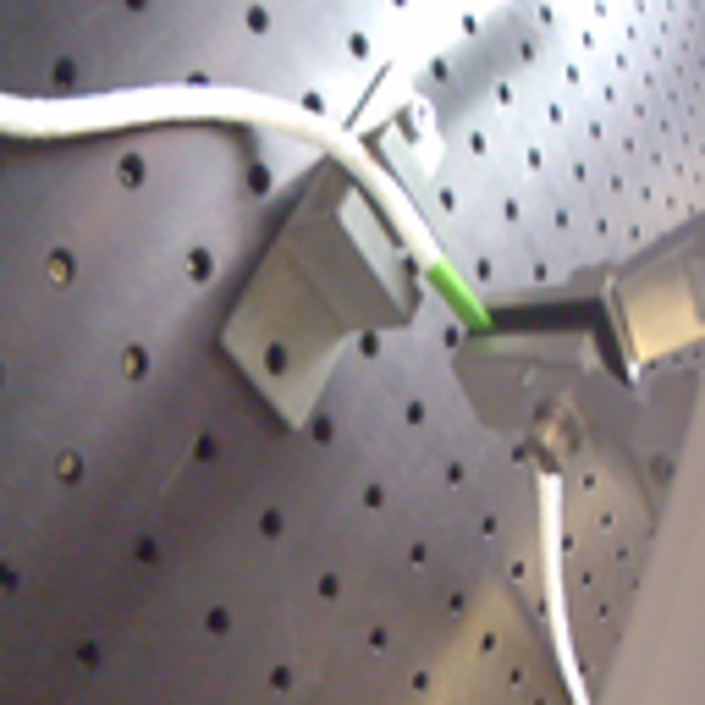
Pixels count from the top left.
**How far is it from the fixture located at column 311, row 283 over to the spot at column 487, row 223 (millimeters)? Use a full sentence.**
The straight-line distance between the fixture located at column 311, row 283 and the spot at column 487, row 223 is 79 mm.

**Say the depth of the spot at column 487, row 223. (Unit: millimeters) Use a full sentence.**
As far as I can tell, the spot at column 487, row 223 is 204 mm from the camera.

**I'm trying to figure out how much farther back the spot at column 509, row 542 is than the fixture located at column 311, row 283. Any idea (millimeters)? Use a full sentence.**
The range offset of the spot at column 509, row 542 beyond the fixture located at column 311, row 283 is 58 mm.

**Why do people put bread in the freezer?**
Freezing bread keeps it from going stale or mouldy for longer.

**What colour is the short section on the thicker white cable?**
Bright green

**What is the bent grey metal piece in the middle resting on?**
It is resting on a metal surface with rows of holes.

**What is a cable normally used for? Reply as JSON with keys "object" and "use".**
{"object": "cable", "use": "carrying power or signals"}

